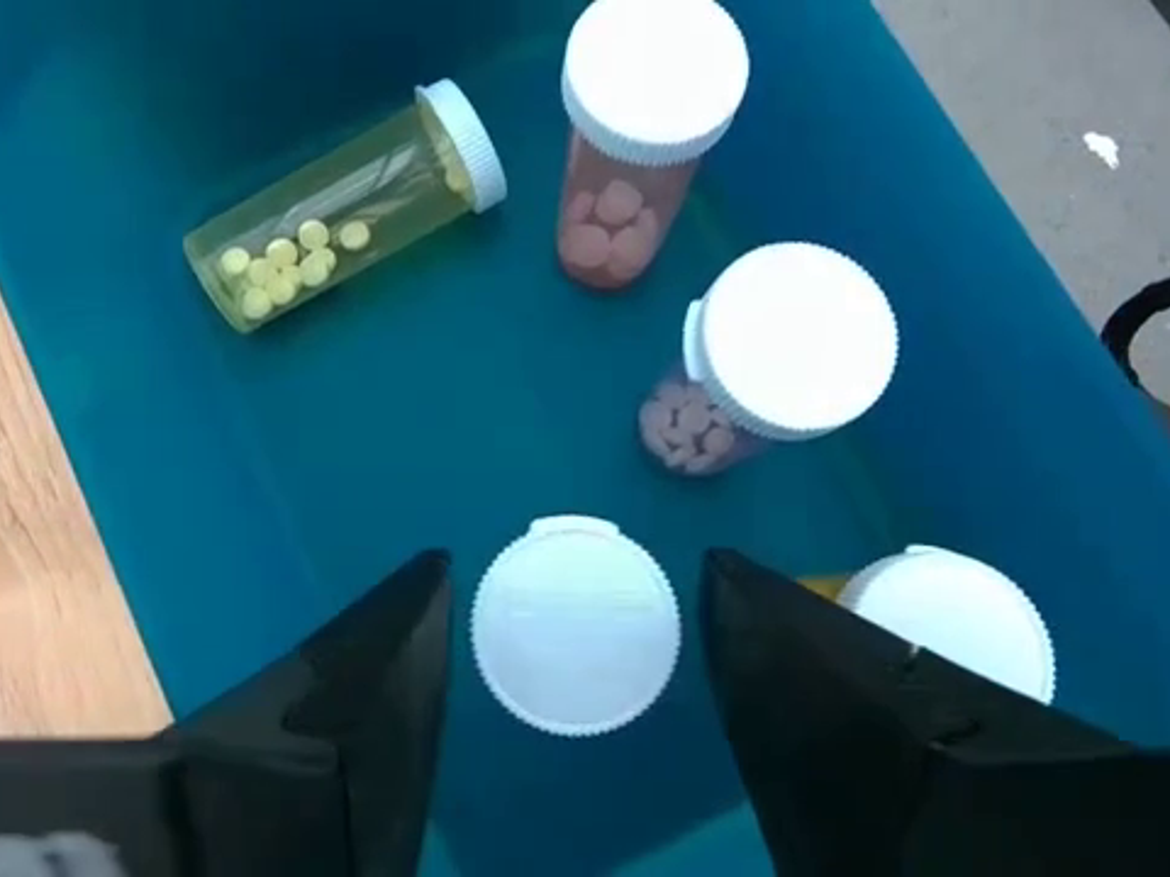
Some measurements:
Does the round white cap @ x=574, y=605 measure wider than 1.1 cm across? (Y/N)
Y
